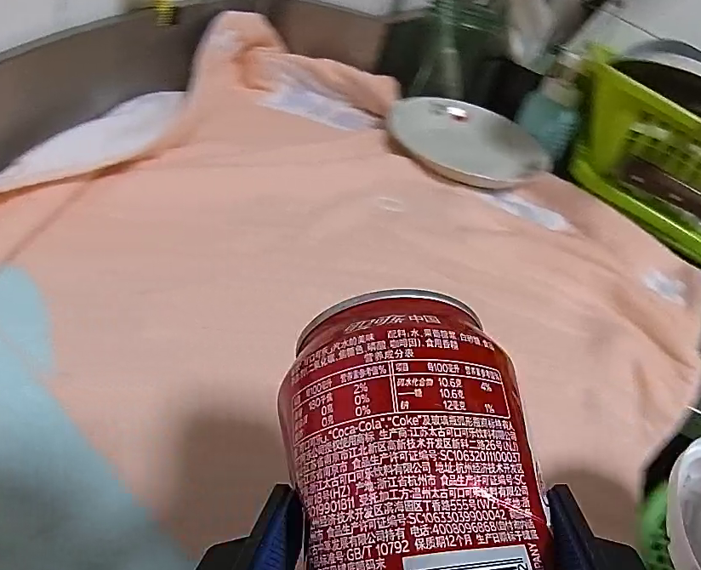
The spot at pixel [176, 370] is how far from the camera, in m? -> Maybe 0.274 m.
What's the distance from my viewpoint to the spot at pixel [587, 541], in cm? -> Around 8.1 cm.
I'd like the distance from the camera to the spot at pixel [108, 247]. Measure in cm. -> It's 33.6 cm away.
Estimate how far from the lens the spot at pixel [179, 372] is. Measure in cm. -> It's 27.3 cm away.
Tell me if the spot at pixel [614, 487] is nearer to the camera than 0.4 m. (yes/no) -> Yes
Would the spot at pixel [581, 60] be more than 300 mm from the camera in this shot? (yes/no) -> Yes
